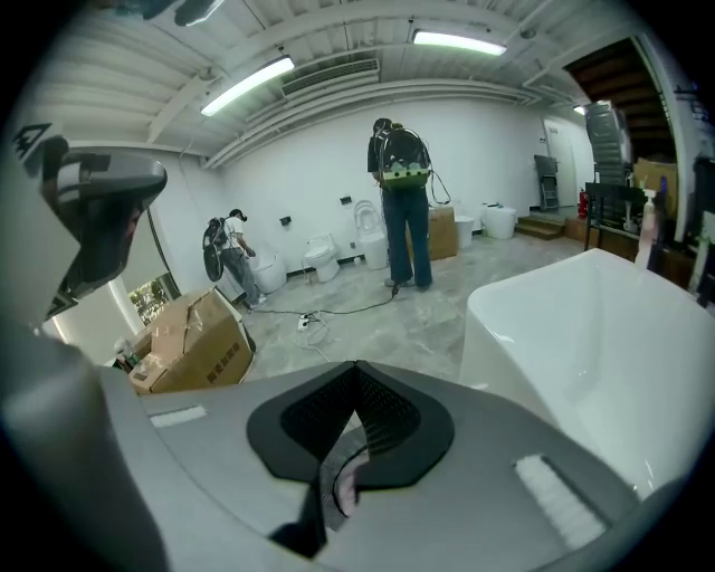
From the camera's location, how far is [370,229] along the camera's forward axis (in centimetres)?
249.0

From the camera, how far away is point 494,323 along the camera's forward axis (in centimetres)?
27.4

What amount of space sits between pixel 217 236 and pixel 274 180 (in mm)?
1446

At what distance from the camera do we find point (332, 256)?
98.89 inches

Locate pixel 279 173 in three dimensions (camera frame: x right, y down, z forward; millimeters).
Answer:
(-1329, -1781, 2438)

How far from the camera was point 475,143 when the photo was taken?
2009 mm

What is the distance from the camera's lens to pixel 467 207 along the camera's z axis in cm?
245.2

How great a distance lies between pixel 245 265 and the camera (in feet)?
6.556

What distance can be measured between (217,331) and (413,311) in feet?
4.583

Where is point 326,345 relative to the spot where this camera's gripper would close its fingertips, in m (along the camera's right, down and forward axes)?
(-0.221, 0.432, 1.053)

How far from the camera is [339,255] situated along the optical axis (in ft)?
9.611

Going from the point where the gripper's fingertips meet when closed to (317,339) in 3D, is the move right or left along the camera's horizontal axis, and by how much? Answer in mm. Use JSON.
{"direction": "left", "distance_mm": 308}

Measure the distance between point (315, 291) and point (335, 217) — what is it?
1.300 m

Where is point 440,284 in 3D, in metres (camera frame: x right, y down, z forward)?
(0.782, 0.053, 1.506)

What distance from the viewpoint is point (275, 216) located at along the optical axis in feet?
8.915

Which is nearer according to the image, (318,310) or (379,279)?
(318,310)

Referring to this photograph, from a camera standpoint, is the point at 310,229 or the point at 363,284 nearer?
the point at 363,284

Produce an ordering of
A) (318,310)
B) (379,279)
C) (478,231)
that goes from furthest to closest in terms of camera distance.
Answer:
(478,231)
(379,279)
(318,310)

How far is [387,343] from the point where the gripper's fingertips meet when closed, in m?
1.020

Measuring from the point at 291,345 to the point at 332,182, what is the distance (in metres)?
2.417

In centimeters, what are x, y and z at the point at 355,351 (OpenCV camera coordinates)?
(-1.6, 47.3, 104.4)

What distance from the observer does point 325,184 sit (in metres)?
2.494

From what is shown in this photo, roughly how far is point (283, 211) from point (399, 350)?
2.820m

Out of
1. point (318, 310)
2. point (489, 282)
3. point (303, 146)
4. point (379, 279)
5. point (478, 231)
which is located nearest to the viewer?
point (489, 282)

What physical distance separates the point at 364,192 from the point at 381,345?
232.9 cm

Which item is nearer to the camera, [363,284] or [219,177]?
[363,284]

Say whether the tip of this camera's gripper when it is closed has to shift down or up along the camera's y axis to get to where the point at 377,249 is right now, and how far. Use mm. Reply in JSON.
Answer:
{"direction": "up", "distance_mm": 432}
